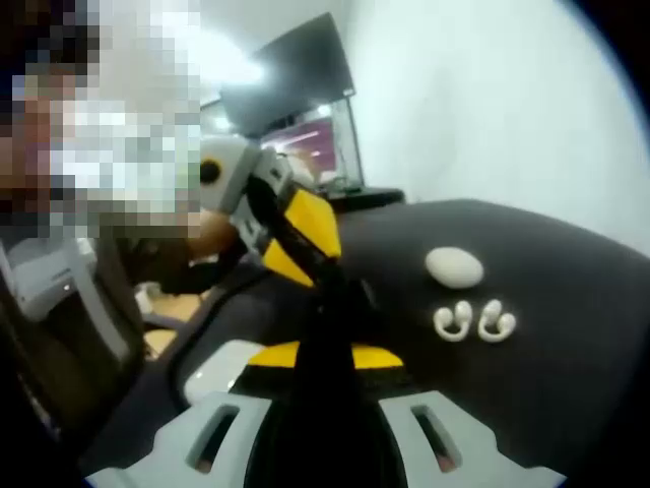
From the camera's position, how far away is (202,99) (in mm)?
1831

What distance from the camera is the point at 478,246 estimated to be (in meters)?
0.244

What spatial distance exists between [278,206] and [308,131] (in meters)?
0.695

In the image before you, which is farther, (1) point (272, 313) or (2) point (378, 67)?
(2) point (378, 67)

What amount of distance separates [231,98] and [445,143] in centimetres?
97.4

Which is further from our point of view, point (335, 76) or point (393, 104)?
point (393, 104)

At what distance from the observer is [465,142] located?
0.590 metres

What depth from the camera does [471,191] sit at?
25.48 inches

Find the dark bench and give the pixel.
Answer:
(569, 305)

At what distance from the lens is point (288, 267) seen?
0.445 feet

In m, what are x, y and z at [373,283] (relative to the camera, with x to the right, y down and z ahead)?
(0.048, 0.039, 0.214)

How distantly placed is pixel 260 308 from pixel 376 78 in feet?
4.942

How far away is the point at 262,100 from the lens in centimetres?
68.8

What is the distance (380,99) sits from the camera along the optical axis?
115.2cm

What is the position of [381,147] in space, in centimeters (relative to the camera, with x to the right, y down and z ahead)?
(40.2, -70.9, 142.2)

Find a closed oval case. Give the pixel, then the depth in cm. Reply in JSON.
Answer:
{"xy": [454, 267], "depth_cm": 16.1}

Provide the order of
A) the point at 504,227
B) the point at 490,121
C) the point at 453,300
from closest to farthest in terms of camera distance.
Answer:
the point at 453,300 → the point at 504,227 → the point at 490,121

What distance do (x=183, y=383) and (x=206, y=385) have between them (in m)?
0.044

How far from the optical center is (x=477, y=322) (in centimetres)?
11.9
